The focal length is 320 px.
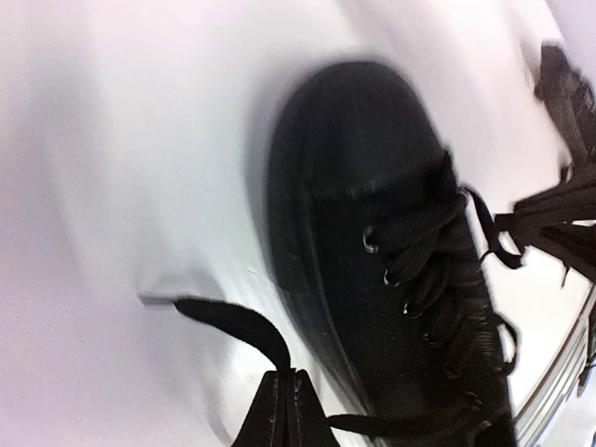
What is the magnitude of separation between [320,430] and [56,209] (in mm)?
112

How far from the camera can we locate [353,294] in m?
0.110

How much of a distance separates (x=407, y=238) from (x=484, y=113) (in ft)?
0.557

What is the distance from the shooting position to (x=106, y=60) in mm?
103

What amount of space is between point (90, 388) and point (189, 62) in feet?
0.457

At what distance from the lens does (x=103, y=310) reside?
4.02 inches

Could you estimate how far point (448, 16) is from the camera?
20.0 centimetres

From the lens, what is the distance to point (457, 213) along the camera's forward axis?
11.3 centimetres

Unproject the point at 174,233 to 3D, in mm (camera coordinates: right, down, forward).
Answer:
(-46, 4, 115)

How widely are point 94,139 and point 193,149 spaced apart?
1.58 inches

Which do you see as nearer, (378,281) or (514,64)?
(378,281)

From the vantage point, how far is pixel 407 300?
0.368 feet

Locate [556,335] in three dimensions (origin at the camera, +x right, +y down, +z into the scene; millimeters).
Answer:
(299, 130, 274)

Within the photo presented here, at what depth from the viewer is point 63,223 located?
0.097 metres

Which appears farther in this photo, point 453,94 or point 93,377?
point 453,94

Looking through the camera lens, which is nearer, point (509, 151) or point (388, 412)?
point (388, 412)

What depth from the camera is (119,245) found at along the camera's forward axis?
106 mm
